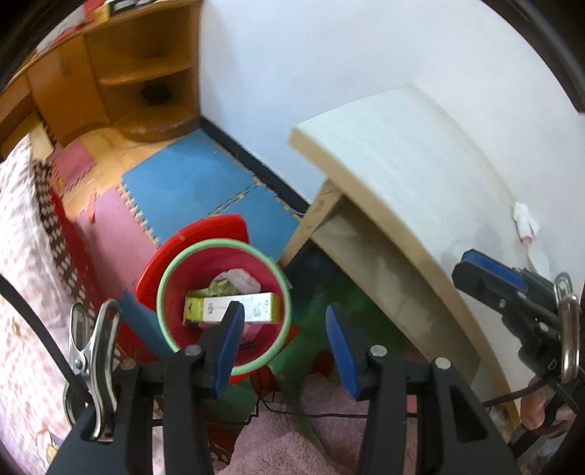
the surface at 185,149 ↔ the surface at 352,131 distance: 1135mm
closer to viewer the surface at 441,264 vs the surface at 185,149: the surface at 441,264
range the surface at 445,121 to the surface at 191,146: 1178mm
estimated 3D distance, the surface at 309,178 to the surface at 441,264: 728mm
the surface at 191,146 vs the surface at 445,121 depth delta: 784mm
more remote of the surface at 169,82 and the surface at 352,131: the surface at 169,82
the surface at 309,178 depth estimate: 833mm
